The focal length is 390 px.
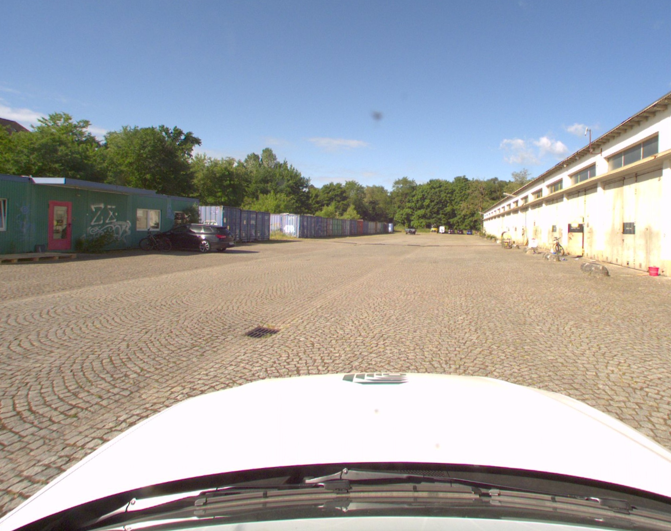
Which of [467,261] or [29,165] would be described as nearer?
[467,261]

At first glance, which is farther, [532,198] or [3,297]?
[532,198]

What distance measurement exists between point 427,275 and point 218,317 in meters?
7.79

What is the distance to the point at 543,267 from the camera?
571 inches

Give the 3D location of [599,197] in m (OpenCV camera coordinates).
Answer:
(12.55, -3.16, 17.17)

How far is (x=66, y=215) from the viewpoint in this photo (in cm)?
1877

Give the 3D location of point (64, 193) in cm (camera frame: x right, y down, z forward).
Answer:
(-1134, -308, 1730)

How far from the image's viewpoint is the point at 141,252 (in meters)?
20.1

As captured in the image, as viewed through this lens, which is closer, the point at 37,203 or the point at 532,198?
the point at 37,203

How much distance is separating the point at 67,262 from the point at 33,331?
10820 mm

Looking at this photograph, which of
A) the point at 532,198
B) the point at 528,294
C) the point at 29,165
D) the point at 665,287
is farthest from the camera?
the point at 29,165

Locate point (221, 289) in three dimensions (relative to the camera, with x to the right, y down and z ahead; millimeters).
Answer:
(-2640, 537, 9581)

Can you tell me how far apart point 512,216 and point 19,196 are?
44.9 m

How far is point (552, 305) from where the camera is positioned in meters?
7.51

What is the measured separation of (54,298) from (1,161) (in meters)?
34.4

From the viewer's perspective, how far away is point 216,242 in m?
20.2

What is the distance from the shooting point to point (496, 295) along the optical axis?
8.77 m

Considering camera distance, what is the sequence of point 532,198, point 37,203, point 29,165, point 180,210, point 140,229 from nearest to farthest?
point 37,203 < point 140,229 < point 180,210 < point 532,198 < point 29,165

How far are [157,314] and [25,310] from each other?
236cm

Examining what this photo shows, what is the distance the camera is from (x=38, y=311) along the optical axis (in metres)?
7.35

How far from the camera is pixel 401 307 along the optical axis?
302 inches

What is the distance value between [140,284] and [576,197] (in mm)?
21982

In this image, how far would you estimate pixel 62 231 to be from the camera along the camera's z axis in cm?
1886
